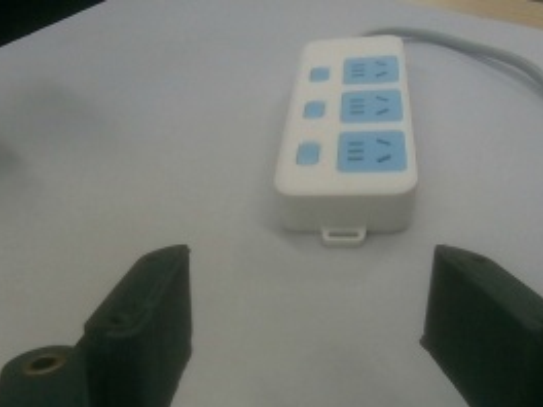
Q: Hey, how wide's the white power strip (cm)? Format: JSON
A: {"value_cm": 7}
